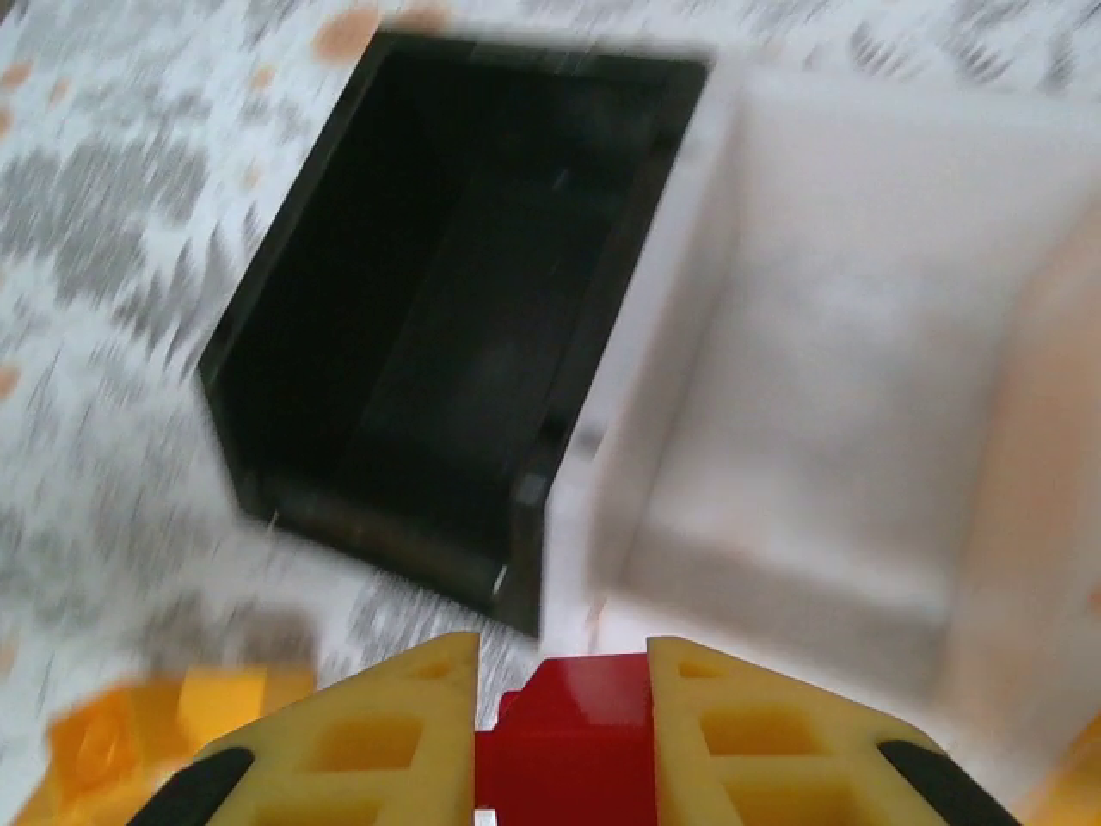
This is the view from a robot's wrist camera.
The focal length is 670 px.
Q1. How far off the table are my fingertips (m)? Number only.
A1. 0.140

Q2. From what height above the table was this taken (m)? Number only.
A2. 0.237

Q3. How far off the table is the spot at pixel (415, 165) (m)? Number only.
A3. 0.043

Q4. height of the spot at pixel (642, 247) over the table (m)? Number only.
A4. 0.078

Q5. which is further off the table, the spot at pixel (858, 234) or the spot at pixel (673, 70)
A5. spot at pixel (673, 70)

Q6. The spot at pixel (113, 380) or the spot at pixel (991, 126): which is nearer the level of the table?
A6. spot at pixel (113, 380)

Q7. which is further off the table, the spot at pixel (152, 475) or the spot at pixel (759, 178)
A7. spot at pixel (759, 178)

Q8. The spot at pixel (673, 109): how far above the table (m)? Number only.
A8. 0.079

